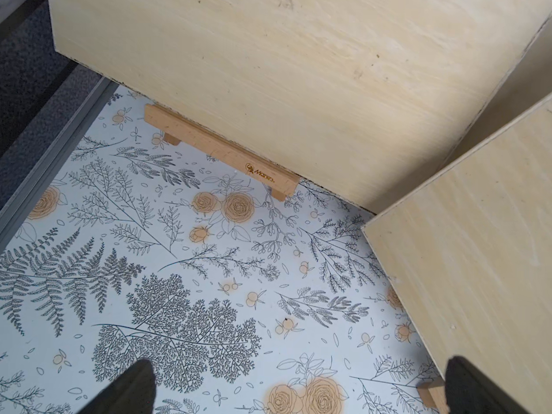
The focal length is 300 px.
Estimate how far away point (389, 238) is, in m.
0.311
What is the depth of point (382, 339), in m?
0.340
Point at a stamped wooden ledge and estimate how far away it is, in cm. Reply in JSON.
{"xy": [221, 152], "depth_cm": 33.7}
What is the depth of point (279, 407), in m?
0.292
